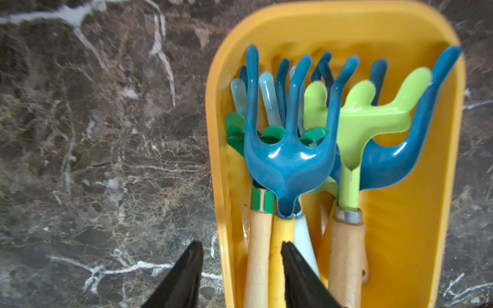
The gripper-frame vertical offset from the gripper line to the blue hand rake at (288, 160) comes out to 3.7 centimetres up.
The camera sees the blue hand rake at (288, 160) at a depth of 10.6 centimetres.
In the left-right direction, the blue hand rake at (288, 160) is displaced from the claw by 2.8 centimetres to the right.
